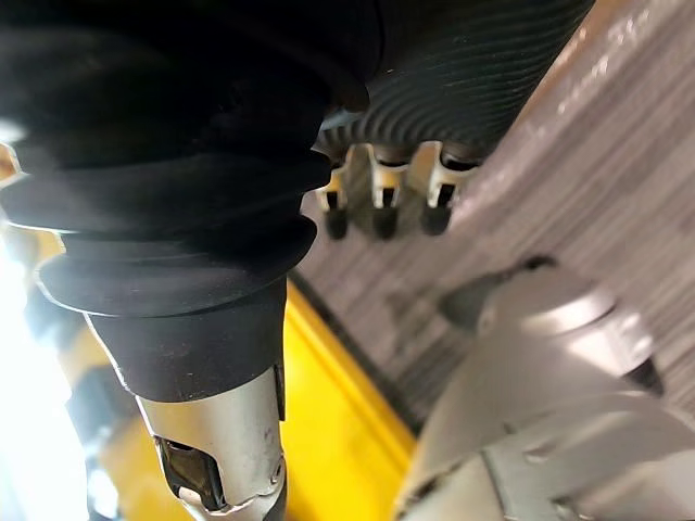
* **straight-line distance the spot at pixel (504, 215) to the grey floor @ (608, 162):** 16 centimetres.
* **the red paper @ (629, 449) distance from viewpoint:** No red paper visible.
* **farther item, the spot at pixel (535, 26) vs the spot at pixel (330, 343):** The spot at pixel (330, 343).
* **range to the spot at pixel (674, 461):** 14 centimetres.
